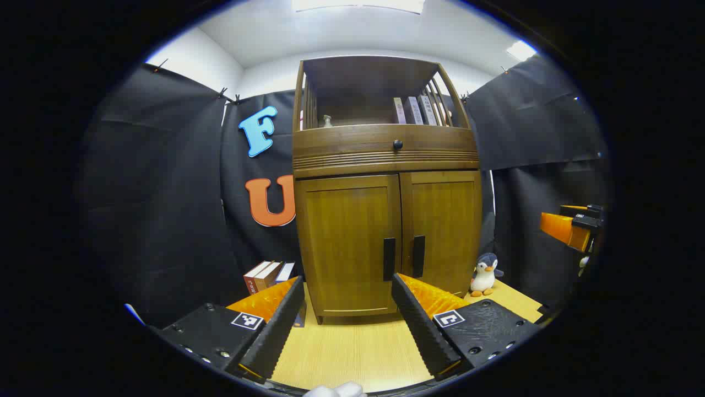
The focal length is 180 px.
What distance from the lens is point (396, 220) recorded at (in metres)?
0.434

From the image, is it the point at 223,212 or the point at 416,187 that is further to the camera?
the point at 223,212

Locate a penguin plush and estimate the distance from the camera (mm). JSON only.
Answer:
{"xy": [484, 275], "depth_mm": 481}

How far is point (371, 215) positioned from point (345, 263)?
0.160m

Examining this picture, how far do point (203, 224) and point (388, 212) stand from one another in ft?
2.617

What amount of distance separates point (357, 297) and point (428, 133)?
577mm

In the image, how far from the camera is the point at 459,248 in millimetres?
427

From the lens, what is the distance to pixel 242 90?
0.855 m

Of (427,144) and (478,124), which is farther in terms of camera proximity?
(478,124)

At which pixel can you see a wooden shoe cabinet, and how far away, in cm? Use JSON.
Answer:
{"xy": [385, 160], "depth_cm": 42.9}

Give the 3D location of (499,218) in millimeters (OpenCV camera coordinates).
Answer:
(824, 107, 698)

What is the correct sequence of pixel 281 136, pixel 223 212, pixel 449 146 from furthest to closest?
pixel 281 136 → pixel 223 212 → pixel 449 146

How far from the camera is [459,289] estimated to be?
43.1cm

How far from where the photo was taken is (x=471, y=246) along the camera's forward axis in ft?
1.387

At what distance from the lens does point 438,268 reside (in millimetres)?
431

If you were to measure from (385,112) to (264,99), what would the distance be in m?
0.760

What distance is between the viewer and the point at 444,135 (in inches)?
16.73

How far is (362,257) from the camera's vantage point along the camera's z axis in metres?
0.440

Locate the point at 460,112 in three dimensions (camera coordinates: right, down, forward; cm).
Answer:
(37.2, -33.2, 43.0)
